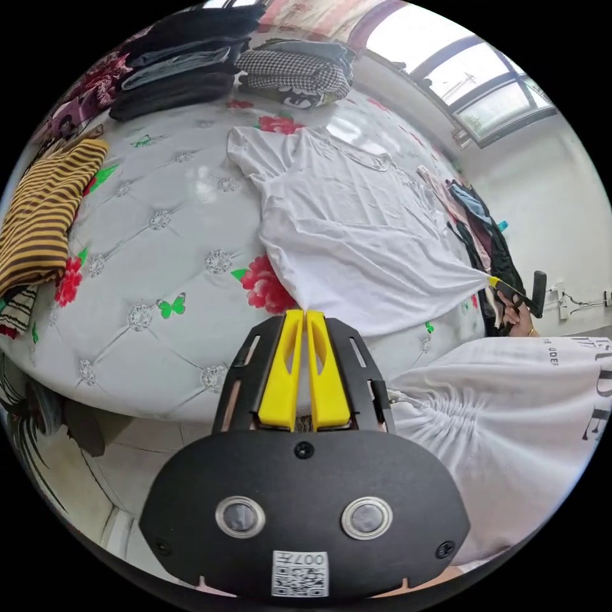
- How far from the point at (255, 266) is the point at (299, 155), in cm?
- About 26.8 centimeters, straight-line.
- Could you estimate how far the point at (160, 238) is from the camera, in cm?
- Somewhere near 17.3 centimeters.
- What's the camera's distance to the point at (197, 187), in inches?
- I'd estimate 7.8 inches.
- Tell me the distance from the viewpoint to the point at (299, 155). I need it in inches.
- That's 11.0 inches.
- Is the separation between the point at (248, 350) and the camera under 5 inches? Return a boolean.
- True
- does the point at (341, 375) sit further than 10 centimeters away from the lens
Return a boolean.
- False
